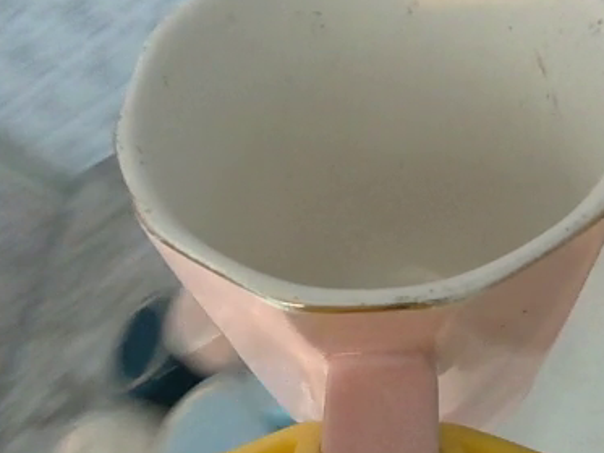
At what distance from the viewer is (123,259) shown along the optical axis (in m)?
0.745

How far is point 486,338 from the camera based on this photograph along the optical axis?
0.283ft

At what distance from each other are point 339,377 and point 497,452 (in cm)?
2.2

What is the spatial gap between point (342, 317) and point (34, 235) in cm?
94.4

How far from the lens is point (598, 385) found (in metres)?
0.312

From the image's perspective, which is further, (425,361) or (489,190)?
(489,190)

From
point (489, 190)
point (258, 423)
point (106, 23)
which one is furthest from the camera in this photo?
point (106, 23)

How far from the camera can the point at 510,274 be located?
74 mm

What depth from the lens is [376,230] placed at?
15.3cm

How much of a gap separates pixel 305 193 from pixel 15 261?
2.821 feet

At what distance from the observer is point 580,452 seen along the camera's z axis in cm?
30.4

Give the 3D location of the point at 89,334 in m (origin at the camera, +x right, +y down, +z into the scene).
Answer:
(-0.229, 0.118, 0.719)

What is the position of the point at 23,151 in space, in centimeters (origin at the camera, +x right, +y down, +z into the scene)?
(-38.7, -10.6, 92.7)

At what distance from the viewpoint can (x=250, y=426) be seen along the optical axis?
353 mm

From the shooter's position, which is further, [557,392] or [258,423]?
[258,423]

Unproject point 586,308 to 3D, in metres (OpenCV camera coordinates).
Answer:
(0.157, 0.045, 0.334)

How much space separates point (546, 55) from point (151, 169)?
7.1cm

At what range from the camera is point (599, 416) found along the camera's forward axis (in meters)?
0.305

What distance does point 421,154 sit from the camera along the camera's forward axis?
0.465 ft

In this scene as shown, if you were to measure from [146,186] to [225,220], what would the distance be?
1.42 inches

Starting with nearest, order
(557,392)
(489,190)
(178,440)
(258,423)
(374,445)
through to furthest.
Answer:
(374,445), (489,190), (557,392), (258,423), (178,440)

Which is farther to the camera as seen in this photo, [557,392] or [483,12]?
[557,392]

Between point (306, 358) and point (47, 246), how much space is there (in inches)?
36.77
